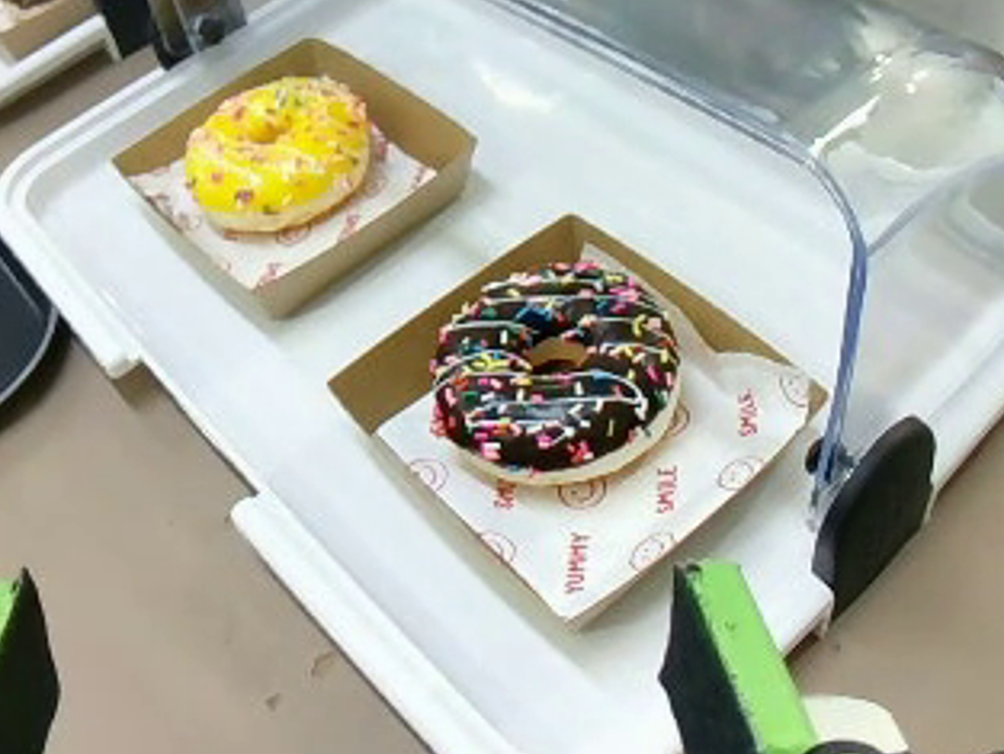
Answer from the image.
How much jaw opening does the yellow donut require? Round it. Write numbers in words.
eight centimetres
Please determine how far apart the little brown cardboard tray located at x=312, y=255 and the yellow donut located at x=283, y=149 are. Round it. Write numbers in words.
five centimetres
